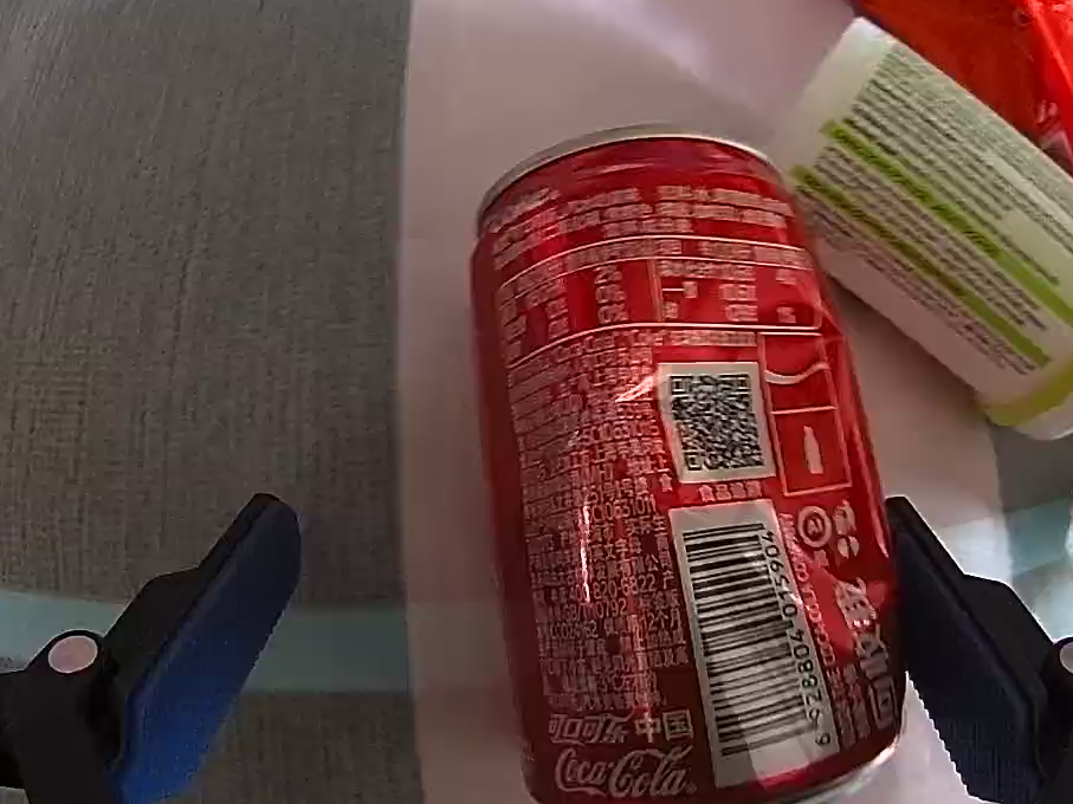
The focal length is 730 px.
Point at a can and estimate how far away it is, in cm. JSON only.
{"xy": [668, 465], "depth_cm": 8.7}
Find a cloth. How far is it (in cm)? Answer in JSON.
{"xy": [148, 252], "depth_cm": 13.6}
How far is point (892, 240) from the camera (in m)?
0.126
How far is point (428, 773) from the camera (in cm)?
10.7
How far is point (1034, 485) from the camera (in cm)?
14.9
